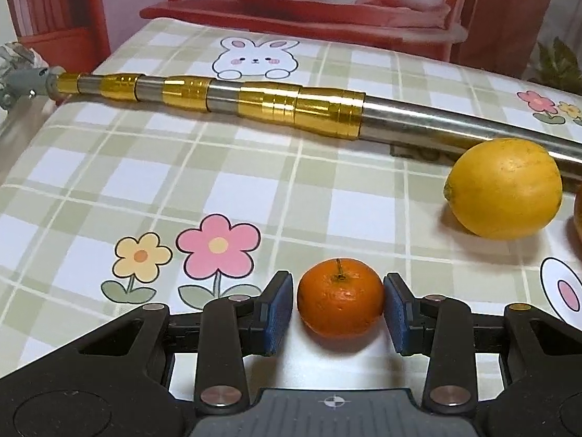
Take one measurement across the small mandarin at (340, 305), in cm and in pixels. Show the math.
Actual span ≈ 3.1 cm
Opposite edges: (340, 257), (340, 338)
Apparent span = 338 - 257 = 81 px
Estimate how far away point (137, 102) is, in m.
0.253
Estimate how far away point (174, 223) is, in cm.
18.7
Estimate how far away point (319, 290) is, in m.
0.137
